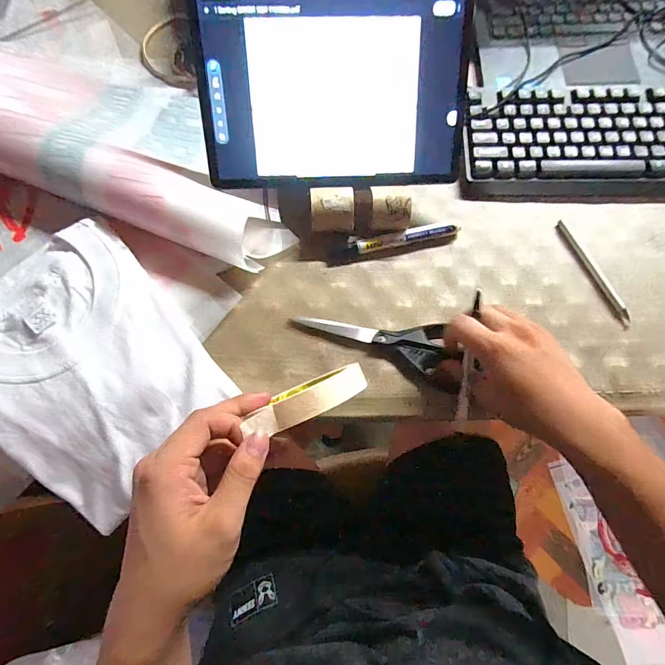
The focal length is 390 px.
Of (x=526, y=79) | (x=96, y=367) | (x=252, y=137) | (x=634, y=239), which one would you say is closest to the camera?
(x=96, y=367)

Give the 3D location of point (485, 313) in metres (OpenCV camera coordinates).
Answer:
(0.130, -0.016, 0.329)

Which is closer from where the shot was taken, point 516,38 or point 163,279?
point 163,279

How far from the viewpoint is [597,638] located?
920 mm

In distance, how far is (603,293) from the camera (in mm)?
400

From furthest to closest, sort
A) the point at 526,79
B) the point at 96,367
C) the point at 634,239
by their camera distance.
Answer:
the point at 526,79 > the point at 634,239 > the point at 96,367

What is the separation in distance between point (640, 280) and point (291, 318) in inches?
14.60

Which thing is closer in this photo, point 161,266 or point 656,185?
point 161,266

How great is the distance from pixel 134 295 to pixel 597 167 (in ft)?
1.666

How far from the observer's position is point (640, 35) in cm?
51.4

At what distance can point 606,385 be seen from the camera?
36.8 cm

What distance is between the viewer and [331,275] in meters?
0.409

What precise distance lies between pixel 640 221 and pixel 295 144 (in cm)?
39.0

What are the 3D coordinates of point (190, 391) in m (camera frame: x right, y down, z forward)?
(-0.127, 0.054, 0.347)

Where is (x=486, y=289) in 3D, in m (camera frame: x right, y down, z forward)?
(0.161, -0.045, 0.405)

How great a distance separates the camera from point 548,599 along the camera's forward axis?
0.966 meters

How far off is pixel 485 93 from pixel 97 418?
54.9 cm

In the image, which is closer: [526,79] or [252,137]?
[252,137]

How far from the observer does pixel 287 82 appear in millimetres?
379

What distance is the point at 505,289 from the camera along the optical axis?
40.8 centimetres

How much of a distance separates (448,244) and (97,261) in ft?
1.182

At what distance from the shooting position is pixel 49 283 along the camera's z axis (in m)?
0.381

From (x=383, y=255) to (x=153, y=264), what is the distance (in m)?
0.234
